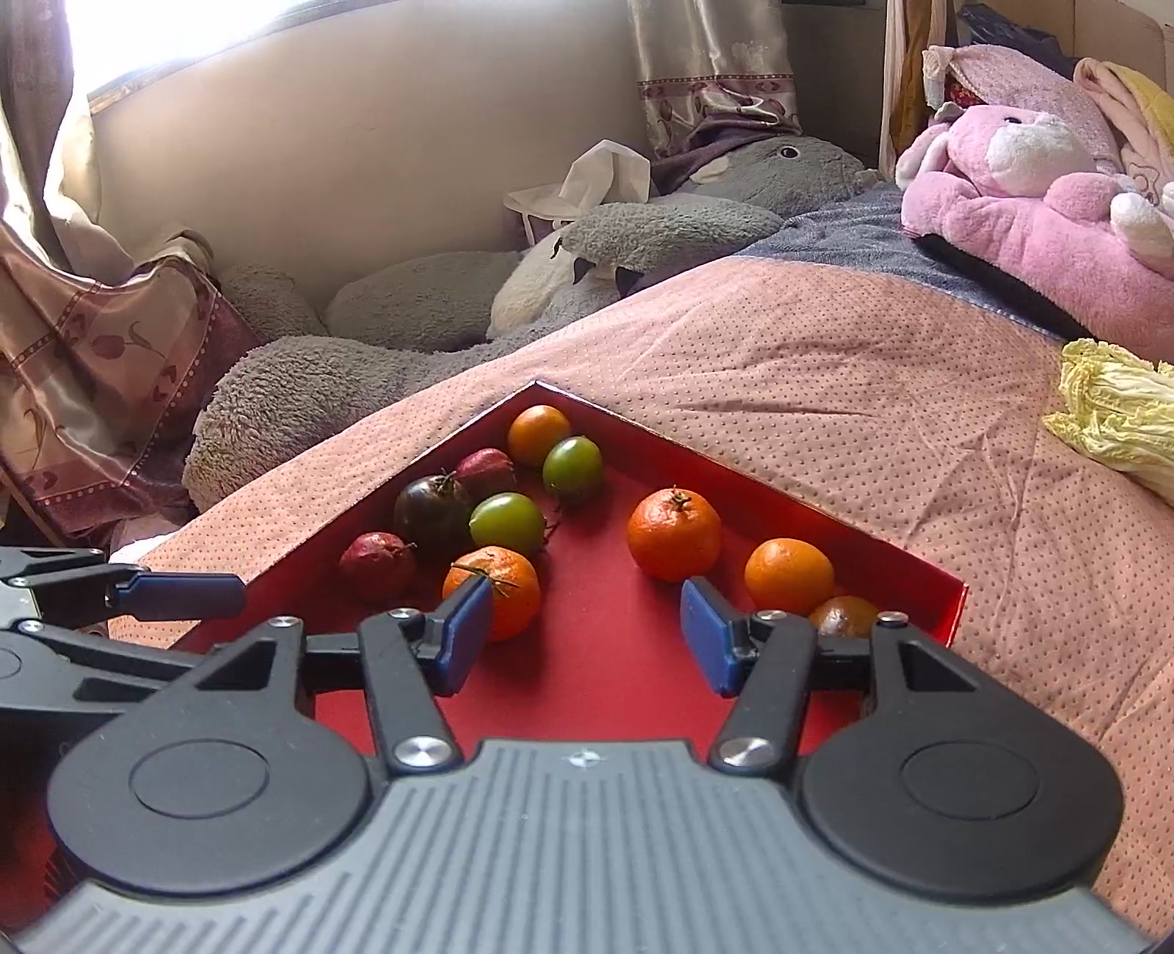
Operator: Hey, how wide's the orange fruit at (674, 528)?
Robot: 3.9 cm
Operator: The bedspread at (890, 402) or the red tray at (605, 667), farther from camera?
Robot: The bedspread
